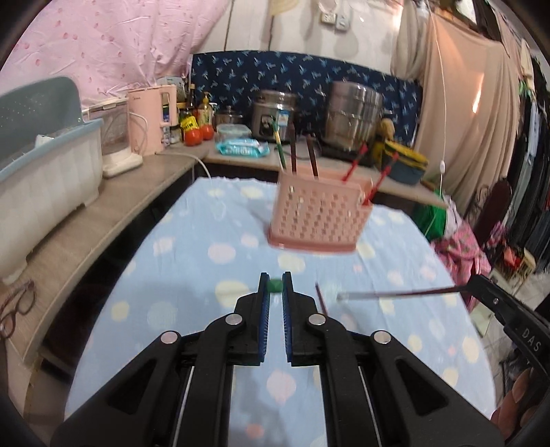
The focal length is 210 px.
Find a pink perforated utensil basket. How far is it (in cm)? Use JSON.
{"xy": [318, 215], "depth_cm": 36.1}
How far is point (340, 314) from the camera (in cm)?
28.7
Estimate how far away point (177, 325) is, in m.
0.232
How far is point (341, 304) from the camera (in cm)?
30.2
